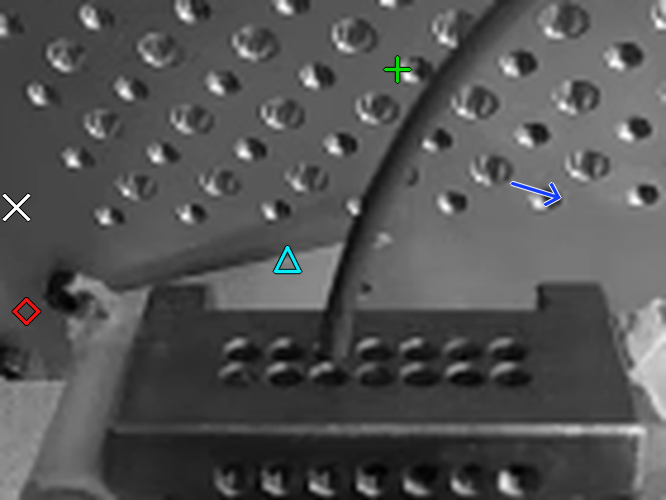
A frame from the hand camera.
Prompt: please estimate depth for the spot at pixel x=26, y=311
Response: Around 0.37 m.

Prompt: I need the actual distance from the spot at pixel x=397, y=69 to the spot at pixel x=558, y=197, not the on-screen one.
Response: Around 0.05 m, point to point.

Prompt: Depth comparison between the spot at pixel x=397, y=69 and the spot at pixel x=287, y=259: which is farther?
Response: That would be the spot at pixel x=287, y=259.

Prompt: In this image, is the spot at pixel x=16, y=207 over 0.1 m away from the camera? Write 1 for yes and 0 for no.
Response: 1

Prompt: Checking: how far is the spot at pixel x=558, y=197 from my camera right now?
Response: That's 0.30 m.

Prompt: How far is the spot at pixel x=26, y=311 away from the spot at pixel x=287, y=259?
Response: Somewhere around 0.08 m.

